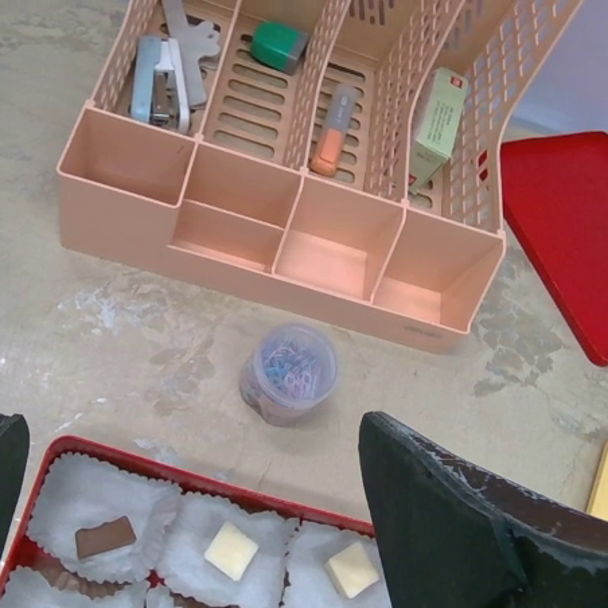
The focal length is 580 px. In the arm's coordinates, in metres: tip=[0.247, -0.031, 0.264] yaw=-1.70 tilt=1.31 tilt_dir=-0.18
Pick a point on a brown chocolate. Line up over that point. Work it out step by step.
Brown chocolate: at (104, 538)
Where the gripper would land: (128, 541)
Offset right in the picture ≈ -0.014 m
Offset up in the picture ≈ 0.001 m
Picture right, in the arm's axes = (cos(yaw), sin(yaw)) = (cos(-1.70), sin(-1.70)) = (-0.129, -0.992)
Picture up, in the arm's axes = (-sin(yaw), cos(yaw)) = (0.992, -0.129)
Move = offset right × picture right + offset up × picture up = -0.014 × (-0.129, -0.992) + 0.001 × (0.992, -0.129) = (0.003, 0.014) m
Goal = tip + move = (0.247, -0.031) + (0.003, 0.014) = (0.250, -0.017) m
Length of the move = √(0.003² + 0.014²) = 0.014 m
Lined up before moving (within 0.02 m)? 0.014 < 0.02, so yes
